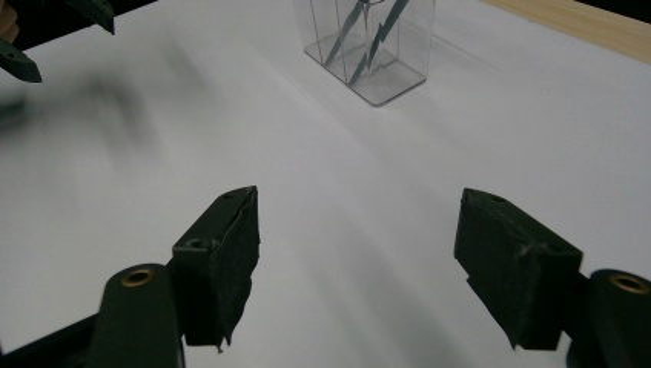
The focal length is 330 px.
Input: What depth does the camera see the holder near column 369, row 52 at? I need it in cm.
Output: It's roughly 24.1 centimeters from the lens.
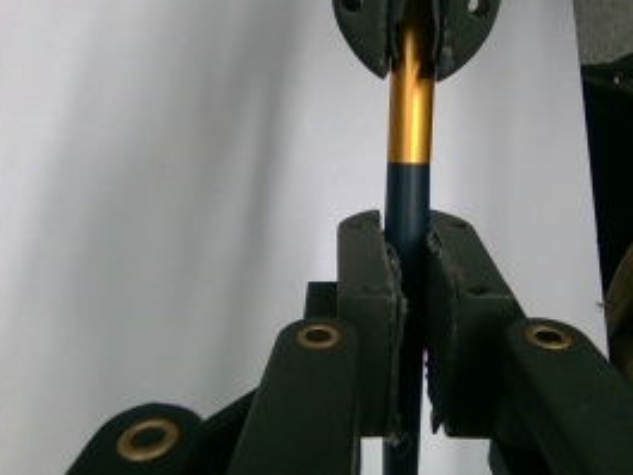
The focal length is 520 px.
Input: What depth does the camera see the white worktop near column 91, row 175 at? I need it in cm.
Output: It's roughly 21.1 centimeters from the lens.
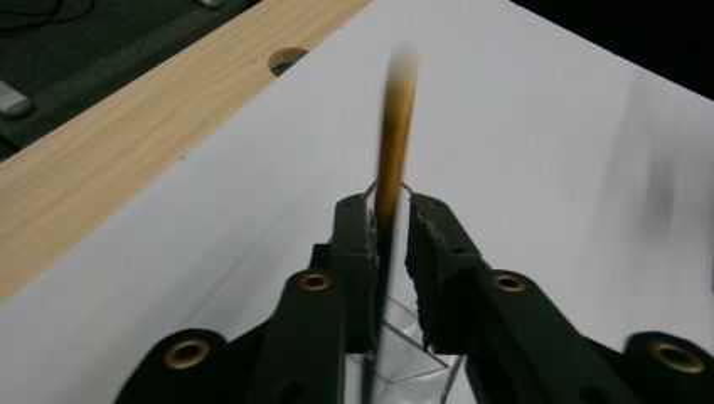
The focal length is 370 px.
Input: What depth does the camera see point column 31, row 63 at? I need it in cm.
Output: It's roughly 111.2 centimeters from the lens.
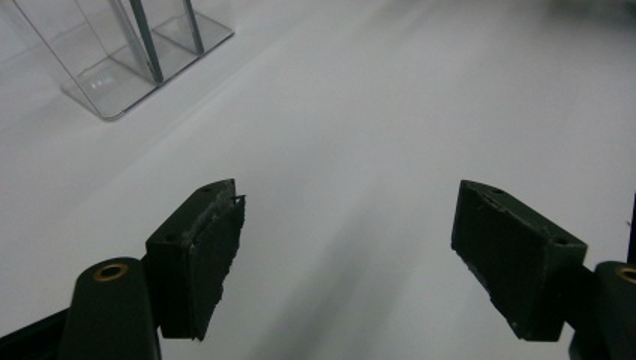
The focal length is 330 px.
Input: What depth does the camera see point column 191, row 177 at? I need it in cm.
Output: It's roughly 20.1 centimeters from the lens.
